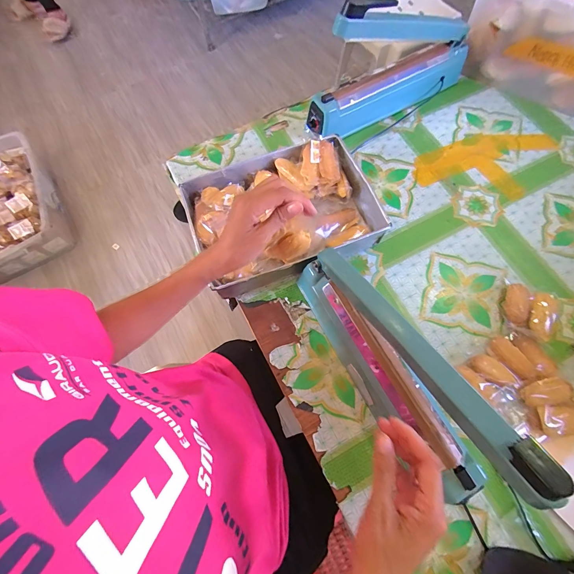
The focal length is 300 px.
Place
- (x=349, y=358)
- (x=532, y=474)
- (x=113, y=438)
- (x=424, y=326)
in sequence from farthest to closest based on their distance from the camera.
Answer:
(x=424, y=326), (x=349, y=358), (x=532, y=474), (x=113, y=438)

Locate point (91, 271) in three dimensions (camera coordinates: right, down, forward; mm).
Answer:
(-885, -70, 1347)

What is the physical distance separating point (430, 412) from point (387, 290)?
0.758 feet

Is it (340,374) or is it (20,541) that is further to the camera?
(340,374)

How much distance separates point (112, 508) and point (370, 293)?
342 mm

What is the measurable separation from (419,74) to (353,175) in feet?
0.994

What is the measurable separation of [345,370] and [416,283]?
22.4cm

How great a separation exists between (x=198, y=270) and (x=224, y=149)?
1.472 feet

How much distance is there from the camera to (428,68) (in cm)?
67.3

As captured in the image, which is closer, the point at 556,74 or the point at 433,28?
the point at 433,28

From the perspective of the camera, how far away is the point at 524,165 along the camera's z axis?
65.7cm

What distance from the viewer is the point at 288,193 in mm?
317

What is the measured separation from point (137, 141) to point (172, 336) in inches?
54.06

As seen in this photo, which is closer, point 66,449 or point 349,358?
point 66,449

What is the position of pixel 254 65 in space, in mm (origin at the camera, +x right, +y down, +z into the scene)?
(-196, -1318, 1774)

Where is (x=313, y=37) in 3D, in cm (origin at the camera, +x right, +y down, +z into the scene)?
(15.0, -138.2, 165.5)

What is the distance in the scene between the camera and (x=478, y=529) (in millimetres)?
434

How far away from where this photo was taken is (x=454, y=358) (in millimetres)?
522

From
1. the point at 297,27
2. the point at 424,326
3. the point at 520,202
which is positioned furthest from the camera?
the point at 297,27

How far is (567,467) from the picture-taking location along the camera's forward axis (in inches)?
17.95

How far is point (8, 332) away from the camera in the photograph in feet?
0.737

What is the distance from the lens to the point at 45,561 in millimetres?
147

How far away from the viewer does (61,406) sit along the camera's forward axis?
20.4cm
